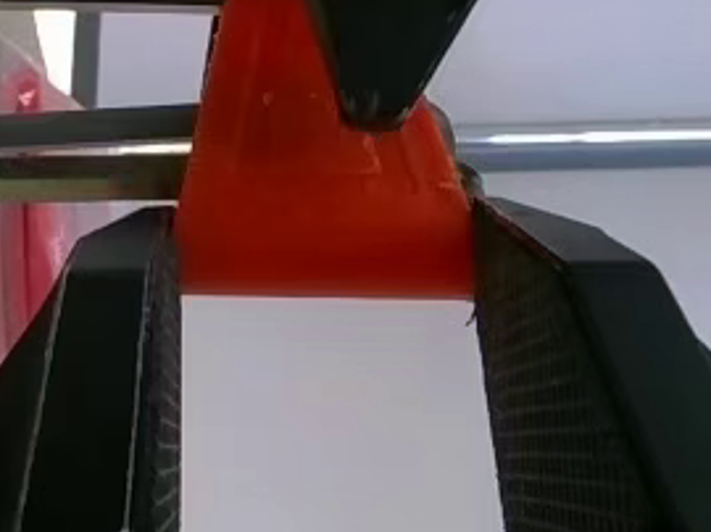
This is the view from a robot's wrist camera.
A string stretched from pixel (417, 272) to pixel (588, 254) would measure 1.8 centimeters.
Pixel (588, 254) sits 8.6 centimeters from the camera.
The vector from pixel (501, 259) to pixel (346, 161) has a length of 1.7 centimeters.
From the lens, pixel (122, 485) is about 6.2 centimeters away.
